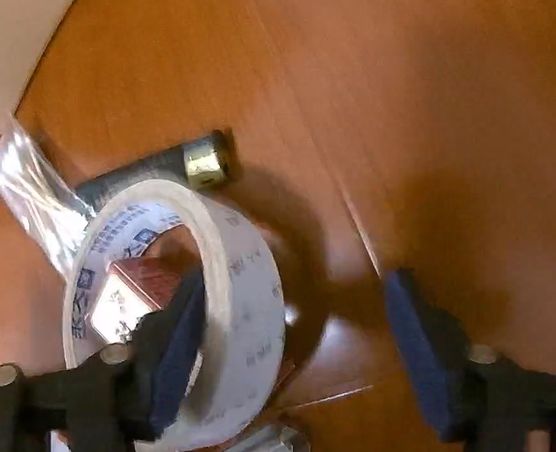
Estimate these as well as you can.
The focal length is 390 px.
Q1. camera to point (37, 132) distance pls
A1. approx. 18.1 centimeters

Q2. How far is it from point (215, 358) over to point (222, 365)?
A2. approx. 0.3 centimeters

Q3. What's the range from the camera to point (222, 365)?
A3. approx. 10.0 centimeters

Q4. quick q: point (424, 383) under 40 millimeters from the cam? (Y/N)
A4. N

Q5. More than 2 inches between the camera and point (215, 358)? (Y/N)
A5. Y

